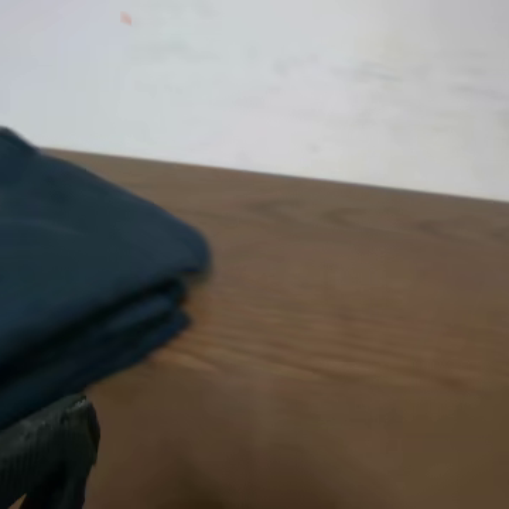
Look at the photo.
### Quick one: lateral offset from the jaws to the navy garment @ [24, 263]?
Left by 18 cm

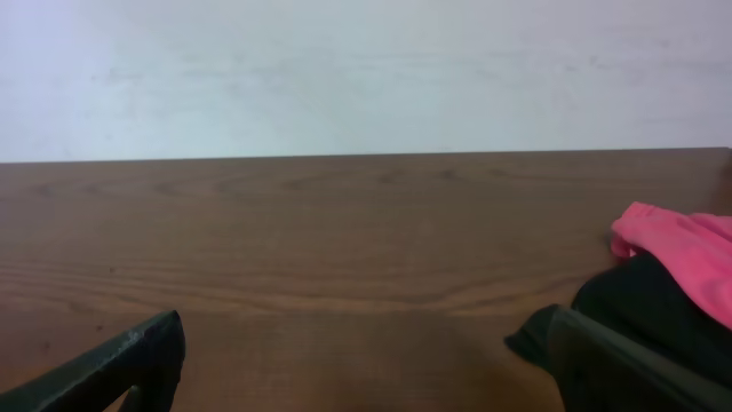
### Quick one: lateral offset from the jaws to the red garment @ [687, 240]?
Right by 28 cm

